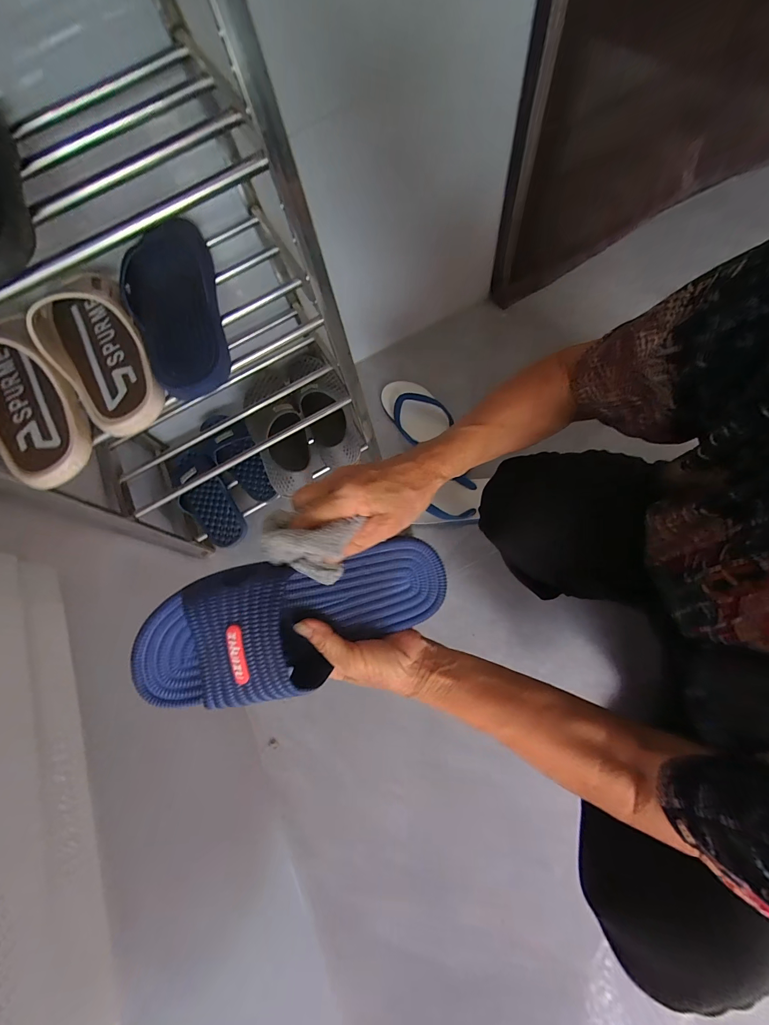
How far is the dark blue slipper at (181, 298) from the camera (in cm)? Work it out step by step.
Opposite edges: (148, 230), (213, 392)
Physical size parallel to the image plane ≈ 19.4 cm
Size in the image = √((213 − 148)² + (392 − 230)²) = 175 px
Focal length ≈ 360 px
Distance from the camera = focal length × physical size / size in the image = 360 × 19.4 / 175 = 39.9 cm
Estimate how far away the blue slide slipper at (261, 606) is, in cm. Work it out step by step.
Opposite edges: (131, 656), (444, 600)
Physical size parallel to the image plane ≈ 26.5 cm
Size in the image = √((444 − 131)² + (656 − 600)²) = 318 px
Distance from the camera = focal length × physical size / size in the image = 360 × 26.5 / 318 = 30.0 cm
